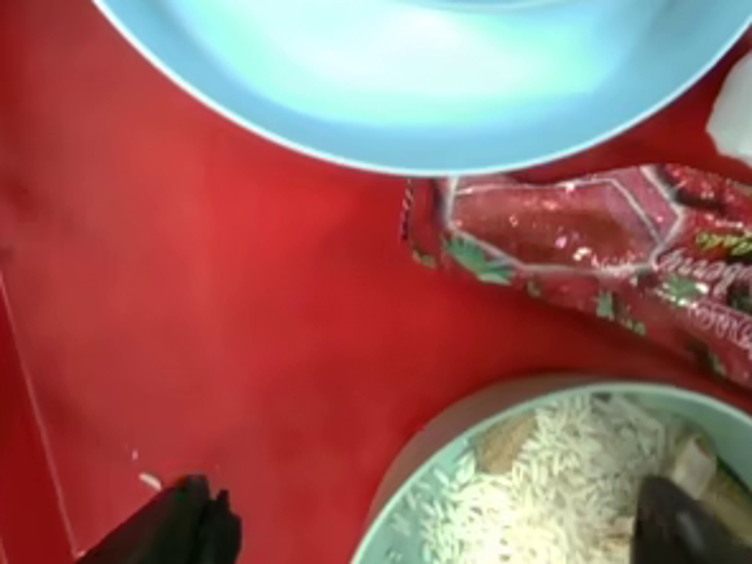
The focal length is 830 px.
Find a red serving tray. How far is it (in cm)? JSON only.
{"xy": [126, 276], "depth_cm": 20.2}
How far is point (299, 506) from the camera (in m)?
0.217
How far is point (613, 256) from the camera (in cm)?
21.3
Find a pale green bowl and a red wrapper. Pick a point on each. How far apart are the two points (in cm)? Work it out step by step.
Pale green bowl: pixel (597, 547), depth ≈ 21.9 cm
Red wrapper: pixel (661, 276), depth ≈ 21.8 cm
Gap in the image plane ≈ 7.4 cm
Depth gap = 21.9 - 21.8 = 0.1 cm
Total distance = √(gap in the image plane² + depth gap²) = √(7.4² + 0.1²) = 7.4 cm
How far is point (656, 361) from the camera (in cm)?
22.5
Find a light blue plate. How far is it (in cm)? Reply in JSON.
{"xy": [378, 88], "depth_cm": 19.6}
